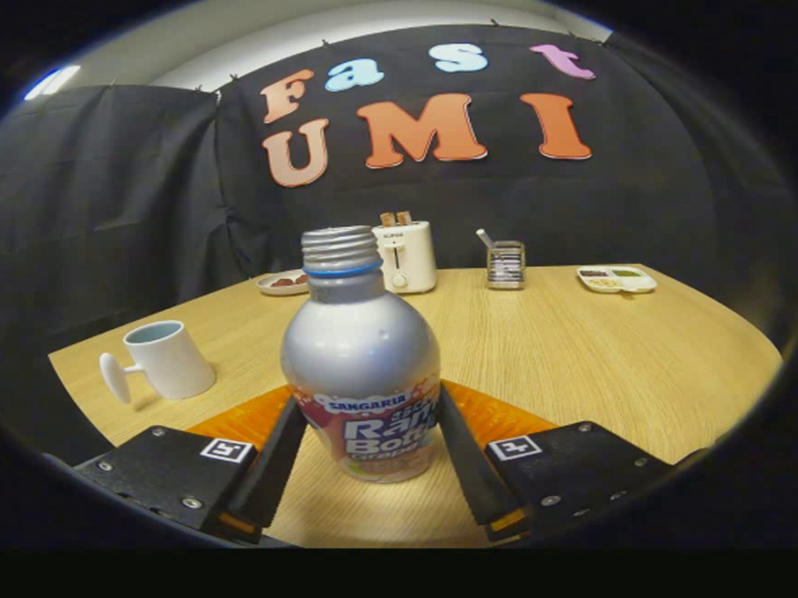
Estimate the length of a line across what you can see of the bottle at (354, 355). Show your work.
Physical span ~ 6.0 cm
Edge pixels: (281, 355), (439, 355)
Span in pixels = 439 - 281 = 158 px
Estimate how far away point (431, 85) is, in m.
0.69
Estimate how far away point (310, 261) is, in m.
0.10
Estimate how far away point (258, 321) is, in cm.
52.9
